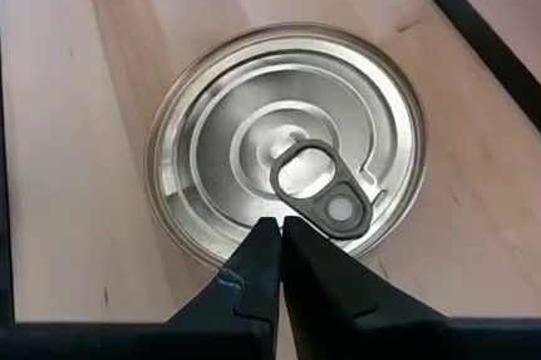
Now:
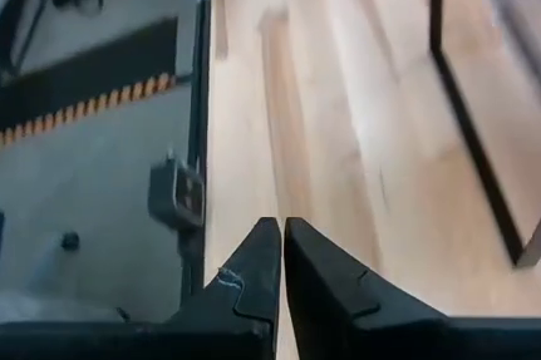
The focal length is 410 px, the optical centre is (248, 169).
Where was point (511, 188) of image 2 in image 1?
[532, 52]
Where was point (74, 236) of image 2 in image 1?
out of view
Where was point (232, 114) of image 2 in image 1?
[40, 39]
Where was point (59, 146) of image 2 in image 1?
out of view
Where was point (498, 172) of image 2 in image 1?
[503, 31]
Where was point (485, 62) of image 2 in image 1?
out of view
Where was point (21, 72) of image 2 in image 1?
out of view
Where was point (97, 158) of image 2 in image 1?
out of view
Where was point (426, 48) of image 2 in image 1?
out of view
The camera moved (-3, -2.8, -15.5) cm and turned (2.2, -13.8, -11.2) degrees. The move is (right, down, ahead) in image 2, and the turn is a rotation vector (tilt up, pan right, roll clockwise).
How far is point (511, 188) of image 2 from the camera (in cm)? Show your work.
Match in image 1: (532, 52)
Lens distortion: small
Corrected for the turn = (532, 52) rotated by (-2.2, 13.8, 11.2) degrees = (730, 124)
Disparity in x = 730 - 511 = 219 px
Pixels from centre = 730 - 248 = 482 px
Depth = (focal length · move right - pixels from centre · move ahead) / disparity = (410 · (-3) - 482 · (-15.5)) / 219 = (-1230 - (-7471)) / 219 = 6241 / 219 = 28.5 cm
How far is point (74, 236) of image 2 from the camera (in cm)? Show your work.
Match in image 1: out of view, so can't triangulate
Depth ≈ 153.3 cm
